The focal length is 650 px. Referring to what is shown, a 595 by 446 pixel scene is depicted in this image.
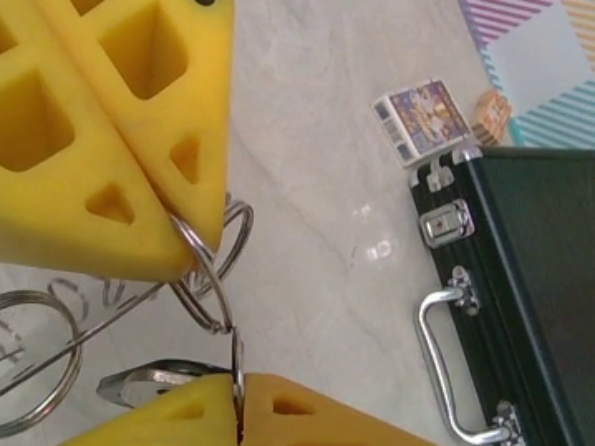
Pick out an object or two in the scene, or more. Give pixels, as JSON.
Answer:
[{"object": "keyring", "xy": [15, 297]}]

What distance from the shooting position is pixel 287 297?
0.419 metres

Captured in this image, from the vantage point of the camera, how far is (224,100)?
0.091 metres

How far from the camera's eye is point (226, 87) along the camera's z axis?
0.092 meters

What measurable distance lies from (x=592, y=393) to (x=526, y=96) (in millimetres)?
330

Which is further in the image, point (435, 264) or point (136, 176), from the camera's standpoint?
point (435, 264)

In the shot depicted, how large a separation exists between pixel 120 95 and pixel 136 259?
22 mm

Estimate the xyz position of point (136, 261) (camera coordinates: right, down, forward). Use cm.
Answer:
(-2.2, 0.5, 8.7)

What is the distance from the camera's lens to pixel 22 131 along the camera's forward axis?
0.085 metres

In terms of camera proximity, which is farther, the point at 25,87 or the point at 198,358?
the point at 198,358

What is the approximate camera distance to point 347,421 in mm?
79

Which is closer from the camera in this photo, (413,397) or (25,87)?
(25,87)

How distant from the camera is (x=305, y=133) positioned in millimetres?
480

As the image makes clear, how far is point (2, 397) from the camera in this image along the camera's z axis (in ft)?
0.961

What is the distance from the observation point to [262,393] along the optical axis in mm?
86

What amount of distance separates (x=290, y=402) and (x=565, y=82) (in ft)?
2.131

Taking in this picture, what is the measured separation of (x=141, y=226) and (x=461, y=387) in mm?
439

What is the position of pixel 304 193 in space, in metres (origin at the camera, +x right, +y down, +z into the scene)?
(0.004, -0.021, 0.458)
